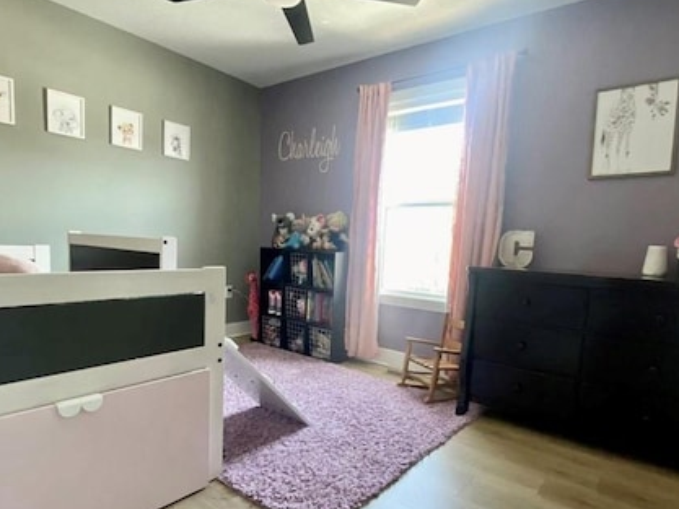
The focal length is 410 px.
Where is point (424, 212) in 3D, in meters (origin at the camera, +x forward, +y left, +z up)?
(3.19, -0.66, 0.31)

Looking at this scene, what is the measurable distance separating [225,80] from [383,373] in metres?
2.94

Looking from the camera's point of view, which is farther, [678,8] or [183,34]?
[183,34]

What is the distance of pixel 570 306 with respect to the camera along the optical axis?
196 cm

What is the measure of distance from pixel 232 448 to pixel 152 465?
19.9 inches

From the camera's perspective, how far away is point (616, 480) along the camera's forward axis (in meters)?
1.64

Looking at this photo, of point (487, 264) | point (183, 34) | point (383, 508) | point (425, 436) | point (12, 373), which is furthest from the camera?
point (183, 34)

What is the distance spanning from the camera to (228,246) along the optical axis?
3.99 m

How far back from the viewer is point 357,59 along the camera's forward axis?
3474 millimetres

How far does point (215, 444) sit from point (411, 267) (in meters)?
2.08

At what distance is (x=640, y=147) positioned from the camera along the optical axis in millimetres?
2268

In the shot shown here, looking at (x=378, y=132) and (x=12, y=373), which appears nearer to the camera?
(x=12, y=373)

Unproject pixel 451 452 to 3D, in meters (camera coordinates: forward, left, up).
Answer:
(1.86, -0.54, -0.95)

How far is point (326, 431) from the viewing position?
200 centimetres

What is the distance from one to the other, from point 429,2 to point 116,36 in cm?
223

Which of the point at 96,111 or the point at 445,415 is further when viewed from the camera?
the point at 96,111

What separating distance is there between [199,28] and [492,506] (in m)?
3.39

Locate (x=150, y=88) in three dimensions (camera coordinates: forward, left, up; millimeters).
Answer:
(3366, 1463, 1266)

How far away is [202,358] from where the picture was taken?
59.8 inches

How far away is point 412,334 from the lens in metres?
3.18

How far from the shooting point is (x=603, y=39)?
243 cm

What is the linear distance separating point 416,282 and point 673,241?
63.4 inches

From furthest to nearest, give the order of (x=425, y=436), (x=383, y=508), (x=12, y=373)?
(x=425, y=436)
(x=383, y=508)
(x=12, y=373)
